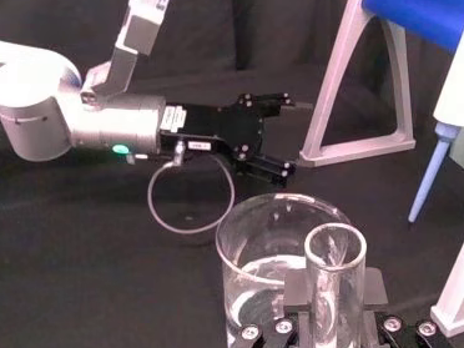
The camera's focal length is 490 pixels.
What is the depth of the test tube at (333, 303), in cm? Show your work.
Physical size ≈ 1.5 cm
Endpoints: (309, 303), (362, 303)
Size in the image = 362 − 309 = 53 px
Distance from the camera = focal length × physical size ÷ size in the image = 490 × 1.5 ÷ 53 = 13.9 cm
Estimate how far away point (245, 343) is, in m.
0.13
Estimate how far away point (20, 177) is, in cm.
59.3
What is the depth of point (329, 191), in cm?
59.7
